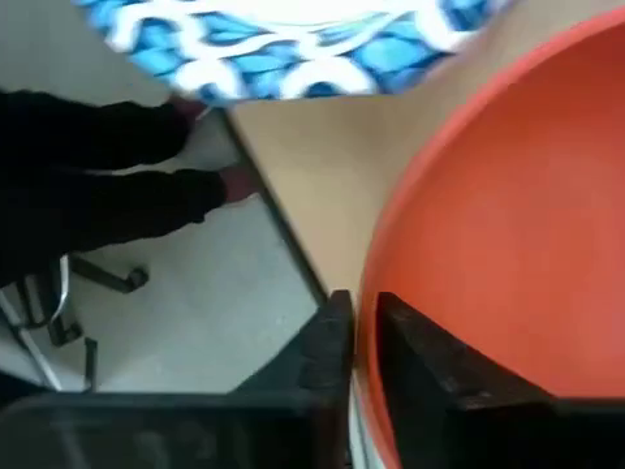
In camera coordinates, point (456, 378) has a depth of 61 mm.
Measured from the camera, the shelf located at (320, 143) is 188 mm away.
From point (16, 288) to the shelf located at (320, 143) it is 1458 mm.
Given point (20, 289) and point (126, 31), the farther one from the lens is point (20, 289).
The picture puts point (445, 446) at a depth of 59 mm.
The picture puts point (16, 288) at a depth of 1302 mm.
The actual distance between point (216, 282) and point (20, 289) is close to 595 mm.
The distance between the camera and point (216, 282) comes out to 1227 mm.
